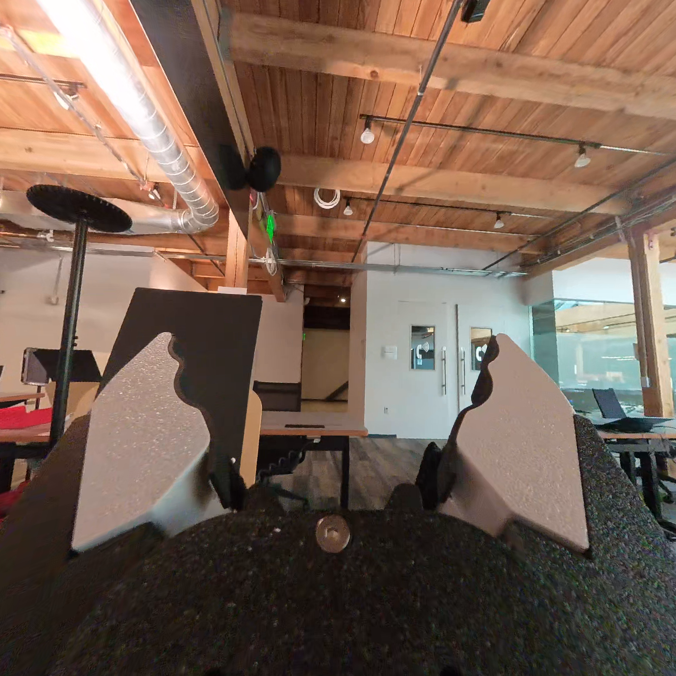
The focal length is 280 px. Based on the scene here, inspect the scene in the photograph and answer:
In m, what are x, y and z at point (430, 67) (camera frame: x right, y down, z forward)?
(0.577, -1.691, 1.771)

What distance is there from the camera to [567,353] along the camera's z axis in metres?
4.697

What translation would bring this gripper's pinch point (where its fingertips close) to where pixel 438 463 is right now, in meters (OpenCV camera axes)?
(0.198, 0.254, 0.411)

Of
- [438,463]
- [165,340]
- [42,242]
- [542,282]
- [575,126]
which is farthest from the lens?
[542,282]

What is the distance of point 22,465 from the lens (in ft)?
9.624

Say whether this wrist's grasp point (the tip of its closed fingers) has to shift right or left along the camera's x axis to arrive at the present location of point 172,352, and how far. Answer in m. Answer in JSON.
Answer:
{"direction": "left", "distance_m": 0.059}

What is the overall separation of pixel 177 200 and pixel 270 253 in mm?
1323

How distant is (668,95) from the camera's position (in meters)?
2.172

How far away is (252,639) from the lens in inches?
1.54

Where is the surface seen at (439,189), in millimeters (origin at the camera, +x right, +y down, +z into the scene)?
(1162, -1708, 3256)

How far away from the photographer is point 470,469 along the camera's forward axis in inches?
2.57

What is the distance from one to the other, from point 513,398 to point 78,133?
4441mm

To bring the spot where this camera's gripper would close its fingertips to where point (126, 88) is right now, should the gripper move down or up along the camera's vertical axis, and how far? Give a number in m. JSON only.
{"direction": "up", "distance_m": 1.404}

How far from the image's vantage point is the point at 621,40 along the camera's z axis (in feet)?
6.486

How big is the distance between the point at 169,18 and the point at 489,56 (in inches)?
82.50

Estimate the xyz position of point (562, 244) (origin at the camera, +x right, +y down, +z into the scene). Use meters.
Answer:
(3.557, -1.476, 4.495)

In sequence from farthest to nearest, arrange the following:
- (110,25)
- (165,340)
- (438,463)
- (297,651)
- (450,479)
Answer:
1. (110,25)
2. (438,463)
3. (165,340)
4. (450,479)
5. (297,651)

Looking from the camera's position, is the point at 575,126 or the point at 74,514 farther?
the point at 575,126

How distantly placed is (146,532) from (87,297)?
6.004 meters

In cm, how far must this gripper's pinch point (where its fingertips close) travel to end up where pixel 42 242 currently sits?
606.4

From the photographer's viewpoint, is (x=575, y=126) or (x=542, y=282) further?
(x=542, y=282)

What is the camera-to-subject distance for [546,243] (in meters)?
4.689

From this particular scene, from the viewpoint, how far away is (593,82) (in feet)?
6.938

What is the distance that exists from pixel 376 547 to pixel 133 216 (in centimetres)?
400.5

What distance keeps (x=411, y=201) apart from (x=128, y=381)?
4395mm

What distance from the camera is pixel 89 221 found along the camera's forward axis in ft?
4.964

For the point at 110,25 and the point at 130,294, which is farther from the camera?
the point at 130,294
